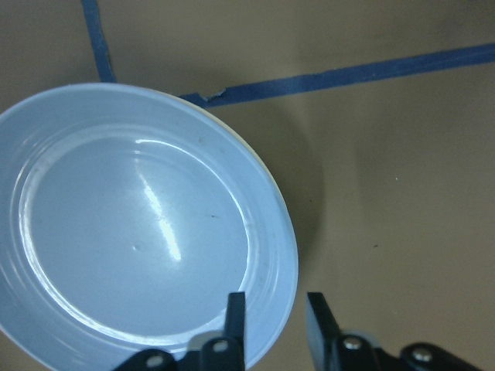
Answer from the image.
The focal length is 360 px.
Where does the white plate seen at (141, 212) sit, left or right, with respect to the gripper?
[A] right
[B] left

[B]

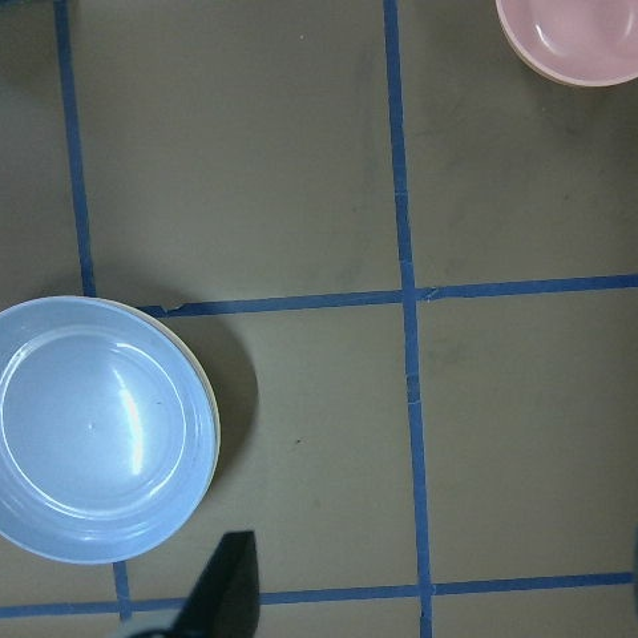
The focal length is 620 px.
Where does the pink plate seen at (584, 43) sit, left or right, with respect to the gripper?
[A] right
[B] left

[A]

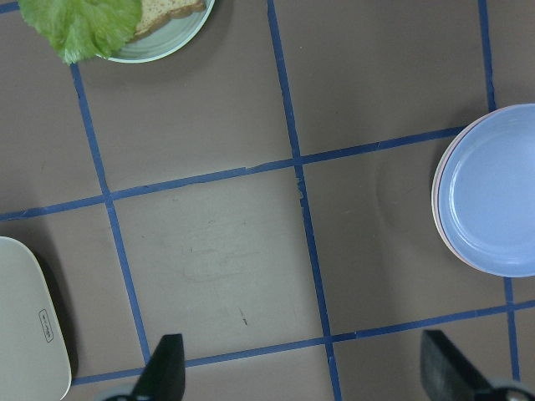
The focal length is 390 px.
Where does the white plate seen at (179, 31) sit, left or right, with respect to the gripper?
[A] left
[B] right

[A]

